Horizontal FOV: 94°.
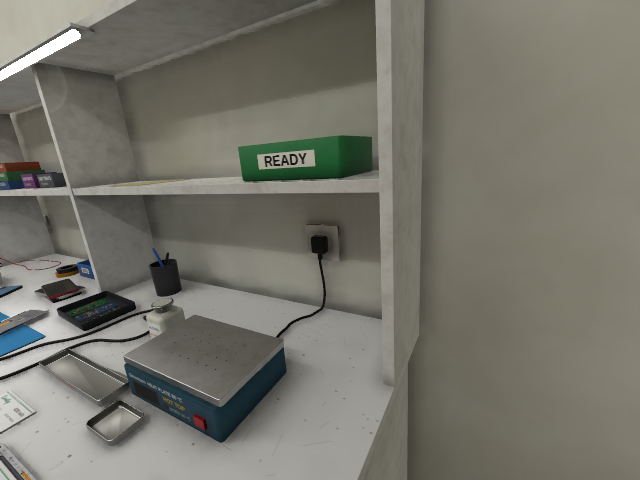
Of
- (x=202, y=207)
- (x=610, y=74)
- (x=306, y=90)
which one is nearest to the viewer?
(x=610, y=74)

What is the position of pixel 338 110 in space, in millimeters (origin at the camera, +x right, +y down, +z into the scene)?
(37, -257, 592)

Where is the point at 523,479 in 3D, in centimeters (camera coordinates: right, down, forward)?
(41.9, 49.3, 61.6)

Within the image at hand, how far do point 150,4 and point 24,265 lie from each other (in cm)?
133.1

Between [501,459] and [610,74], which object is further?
[501,459]

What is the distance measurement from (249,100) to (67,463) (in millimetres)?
697

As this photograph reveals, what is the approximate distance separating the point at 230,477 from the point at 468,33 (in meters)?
0.691

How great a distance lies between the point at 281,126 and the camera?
2.181 feet

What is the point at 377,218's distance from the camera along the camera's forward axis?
0.614 metres

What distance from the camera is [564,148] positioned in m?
0.443

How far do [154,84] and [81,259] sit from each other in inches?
35.51

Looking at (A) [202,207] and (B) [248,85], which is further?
(A) [202,207]

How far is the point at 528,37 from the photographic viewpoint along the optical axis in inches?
16.89

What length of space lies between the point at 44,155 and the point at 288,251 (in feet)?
4.080

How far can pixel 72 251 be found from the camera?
4.513ft

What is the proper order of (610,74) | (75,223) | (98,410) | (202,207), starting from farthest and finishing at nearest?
(75,223) → (202,207) → (98,410) → (610,74)

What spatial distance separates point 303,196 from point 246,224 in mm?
202

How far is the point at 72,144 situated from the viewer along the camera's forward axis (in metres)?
0.789

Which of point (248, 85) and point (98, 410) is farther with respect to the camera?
point (248, 85)

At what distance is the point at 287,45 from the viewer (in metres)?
0.607

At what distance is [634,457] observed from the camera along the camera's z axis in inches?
20.01

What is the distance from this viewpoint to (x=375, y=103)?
1.821 feet

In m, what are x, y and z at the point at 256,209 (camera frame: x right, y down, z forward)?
(-0.163, -0.078, 0.766)
